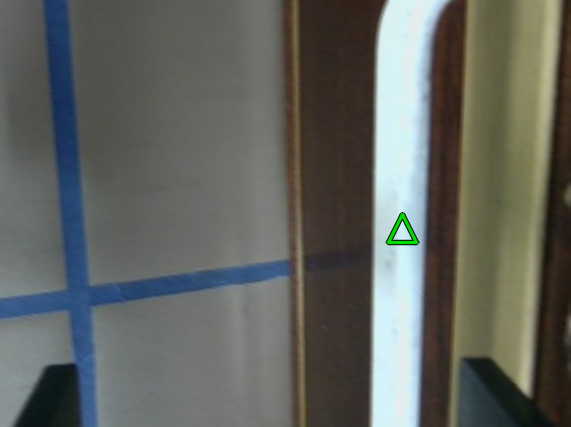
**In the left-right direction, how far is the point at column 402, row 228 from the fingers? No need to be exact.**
3 cm right.

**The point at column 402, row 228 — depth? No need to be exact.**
15 cm.

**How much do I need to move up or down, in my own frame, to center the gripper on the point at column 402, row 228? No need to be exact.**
4 cm up.

